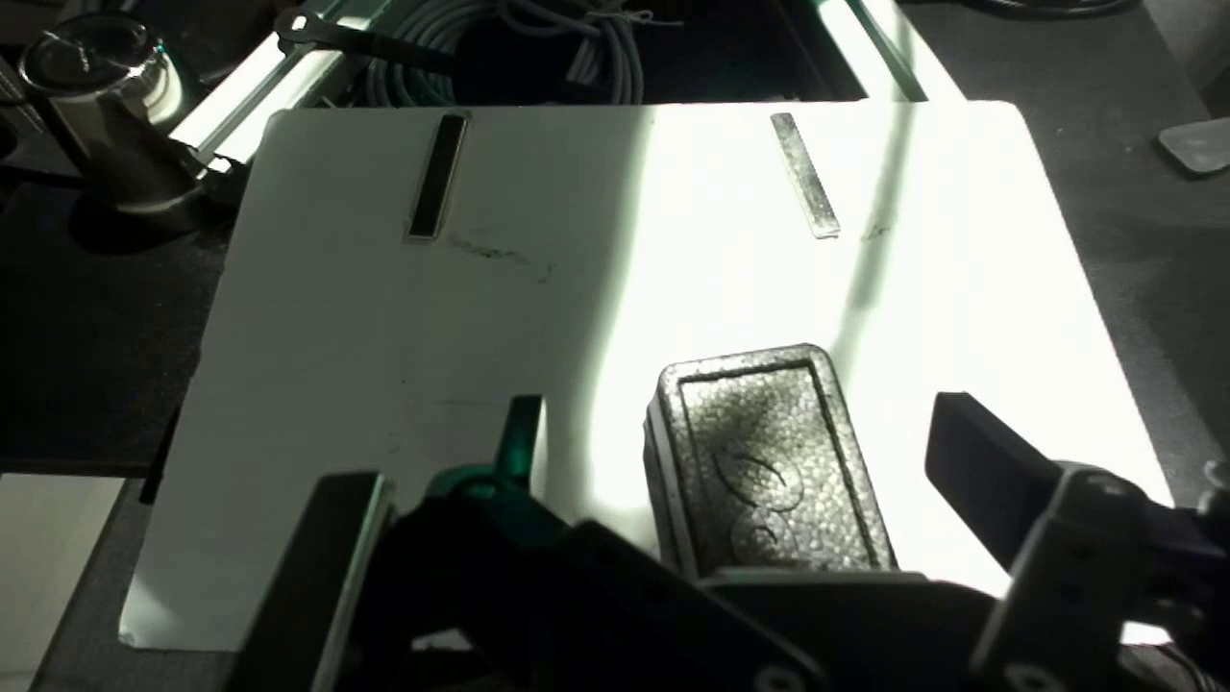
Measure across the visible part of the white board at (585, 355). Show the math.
Actual size ≈ 30.1 cm
Edge pixels: (190, 385), (1101, 318)
Apparent size = √((1101 - 190)² + (385 - 318)²) = 913 px
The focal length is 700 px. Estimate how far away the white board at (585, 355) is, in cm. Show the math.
Depth = focal length · actual size / apparent size = 700 · 30.1 / 913 = 23.1 cm
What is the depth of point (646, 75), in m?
0.359
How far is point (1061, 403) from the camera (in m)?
0.221
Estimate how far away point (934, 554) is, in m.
0.199
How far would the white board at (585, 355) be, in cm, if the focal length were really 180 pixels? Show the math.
Depth = focal length · actual size / apparent size = 180 · 30.1 / 913 = 5.9 cm
